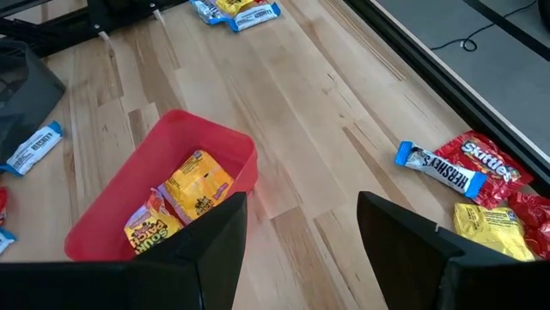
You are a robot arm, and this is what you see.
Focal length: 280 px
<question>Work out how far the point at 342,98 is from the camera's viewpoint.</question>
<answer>39.0 centimeters or so.</answer>
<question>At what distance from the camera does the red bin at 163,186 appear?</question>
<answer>The camera is 34.4 centimeters from the red bin at 163,186.</answer>
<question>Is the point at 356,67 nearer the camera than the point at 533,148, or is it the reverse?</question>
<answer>That would be the point at 533,148.</answer>
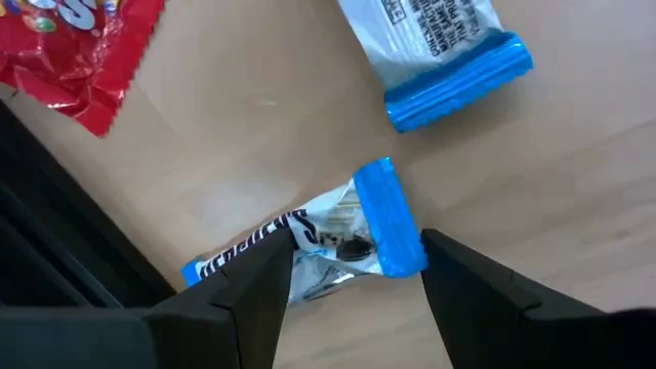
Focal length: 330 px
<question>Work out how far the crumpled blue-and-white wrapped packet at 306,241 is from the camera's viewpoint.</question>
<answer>10.4 centimeters or so.</answer>
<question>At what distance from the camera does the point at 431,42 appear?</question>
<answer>The camera is 7.5 centimeters from the point at 431,42.</answer>
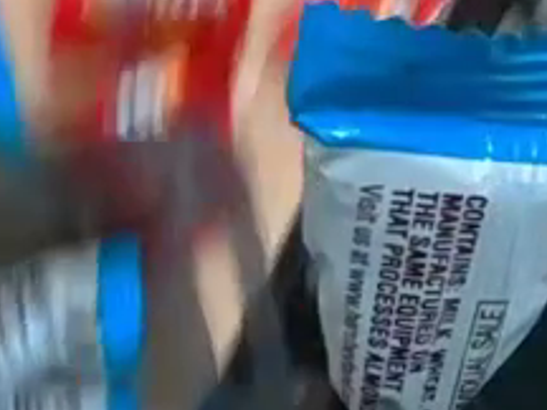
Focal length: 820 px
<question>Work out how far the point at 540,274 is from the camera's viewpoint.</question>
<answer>7.4 centimeters or so.</answer>
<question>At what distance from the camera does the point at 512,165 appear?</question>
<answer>The camera is 6.9 centimeters from the point at 512,165.</answer>
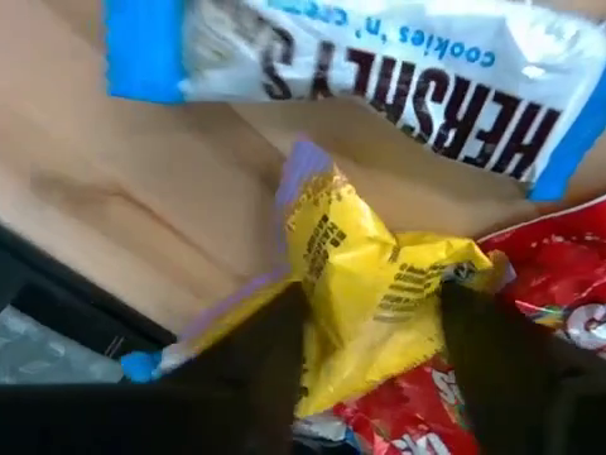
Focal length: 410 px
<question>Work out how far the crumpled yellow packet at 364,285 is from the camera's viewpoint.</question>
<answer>8.9 centimeters or so.</answer>
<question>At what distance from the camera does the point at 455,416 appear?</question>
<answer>The camera is 11.6 centimeters from the point at 455,416.</answer>
